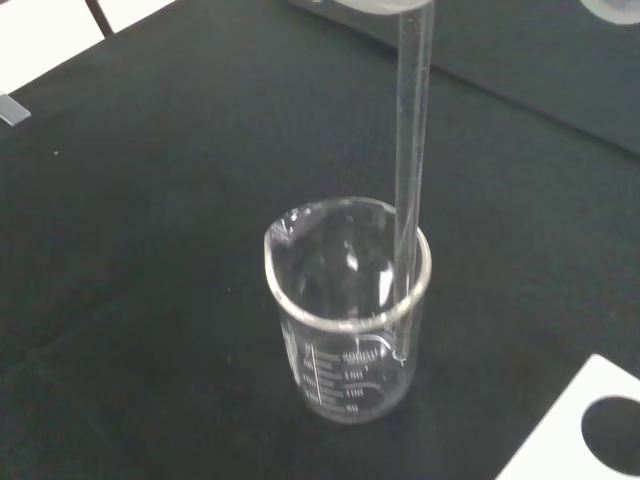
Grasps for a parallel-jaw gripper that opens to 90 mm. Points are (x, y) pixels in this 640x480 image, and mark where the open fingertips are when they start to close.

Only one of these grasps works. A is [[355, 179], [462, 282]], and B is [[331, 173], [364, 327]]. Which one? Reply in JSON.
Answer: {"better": "A", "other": "slips"}

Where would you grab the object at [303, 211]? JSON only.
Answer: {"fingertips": [[250, 264], [440, 241]]}

